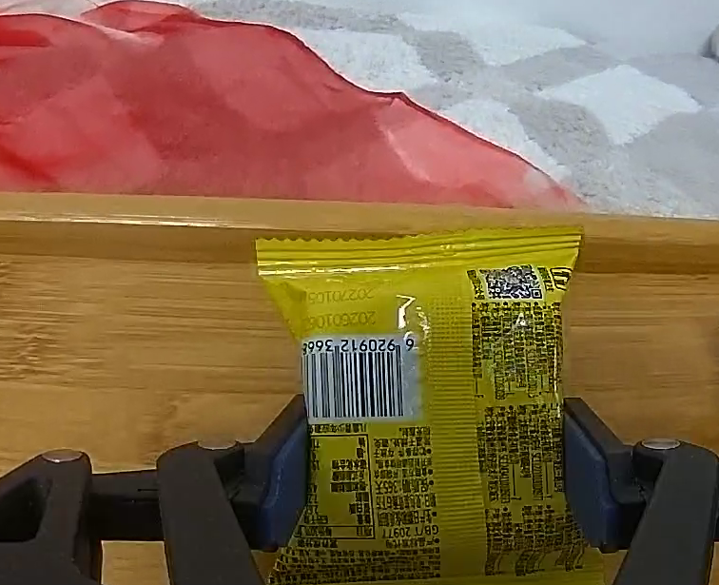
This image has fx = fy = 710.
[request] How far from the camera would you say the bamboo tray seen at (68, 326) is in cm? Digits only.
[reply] 19.1
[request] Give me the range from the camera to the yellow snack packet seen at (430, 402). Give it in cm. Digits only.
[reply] 13.8
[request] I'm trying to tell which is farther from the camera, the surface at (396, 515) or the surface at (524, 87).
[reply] surface at (524, 87)
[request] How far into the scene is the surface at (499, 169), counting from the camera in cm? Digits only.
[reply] 26.4
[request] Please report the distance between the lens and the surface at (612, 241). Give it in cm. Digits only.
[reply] 21.1
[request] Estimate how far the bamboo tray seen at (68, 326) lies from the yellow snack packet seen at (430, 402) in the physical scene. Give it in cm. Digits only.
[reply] 11.0
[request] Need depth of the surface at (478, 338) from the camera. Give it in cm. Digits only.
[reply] 14.0
